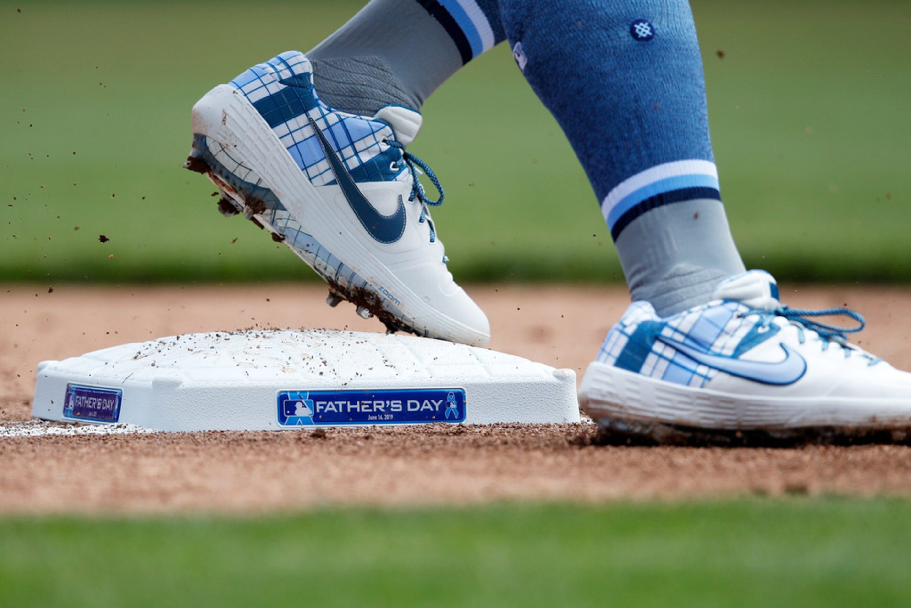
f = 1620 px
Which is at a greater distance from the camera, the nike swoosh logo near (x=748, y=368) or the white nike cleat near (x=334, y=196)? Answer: The white nike cleat
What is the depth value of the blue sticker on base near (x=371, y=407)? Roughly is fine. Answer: 4 feet
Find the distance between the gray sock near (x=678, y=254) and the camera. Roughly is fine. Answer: 4 feet
